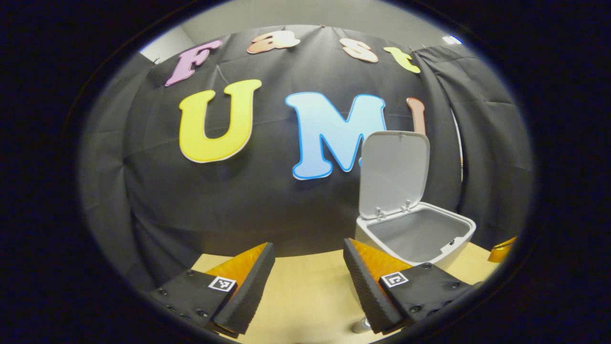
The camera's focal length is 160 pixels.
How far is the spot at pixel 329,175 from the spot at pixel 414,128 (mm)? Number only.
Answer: 474
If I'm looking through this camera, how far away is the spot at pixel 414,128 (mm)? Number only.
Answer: 533
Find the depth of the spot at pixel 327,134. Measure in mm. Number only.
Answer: 513
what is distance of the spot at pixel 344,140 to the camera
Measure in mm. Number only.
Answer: 519
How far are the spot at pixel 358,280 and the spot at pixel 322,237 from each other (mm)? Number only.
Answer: 540
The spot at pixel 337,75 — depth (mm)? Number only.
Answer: 500
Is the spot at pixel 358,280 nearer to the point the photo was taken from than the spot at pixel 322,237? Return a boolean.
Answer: true
